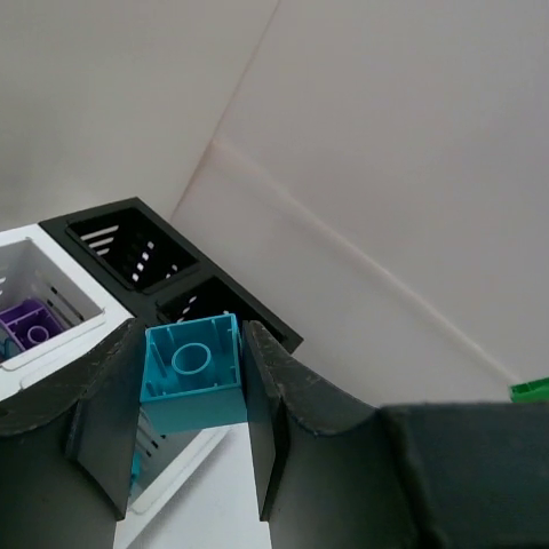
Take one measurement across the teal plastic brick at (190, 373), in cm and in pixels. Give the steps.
Actual size ≈ 3.5 cm
Opposite edges: (183, 322), (198, 427)
Size in the image = sqrt((198 - 183)^2 + (427 - 322)^2) = 106 px
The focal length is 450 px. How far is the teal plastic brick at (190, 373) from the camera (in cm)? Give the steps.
Distance from the camera = focal length * actual size / size in the image = 450 * 3.5 / 106 = 14.9 cm
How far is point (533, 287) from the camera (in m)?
0.406
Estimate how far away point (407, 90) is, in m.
0.424
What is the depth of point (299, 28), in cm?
46.4
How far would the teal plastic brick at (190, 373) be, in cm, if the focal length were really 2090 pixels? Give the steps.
Distance from the camera = focal length * actual size / size in the image = 2090 * 3.5 / 106 = 69.0 cm
